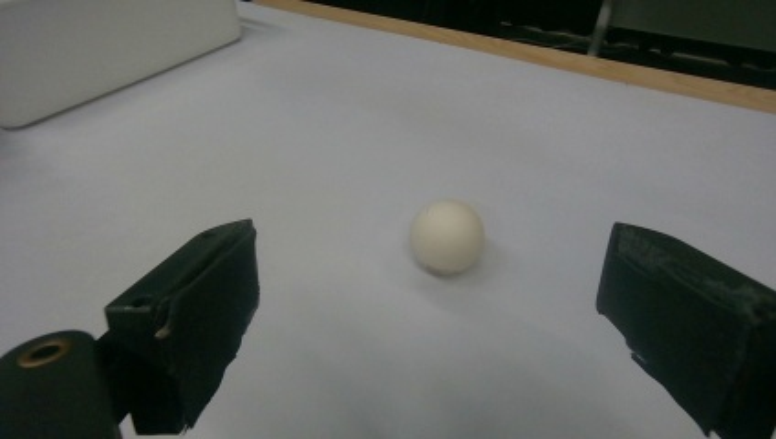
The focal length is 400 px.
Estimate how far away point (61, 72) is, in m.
0.35
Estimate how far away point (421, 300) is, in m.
0.21
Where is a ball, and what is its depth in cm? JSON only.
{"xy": [447, 238], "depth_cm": 19.8}
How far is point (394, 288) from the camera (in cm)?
21.6
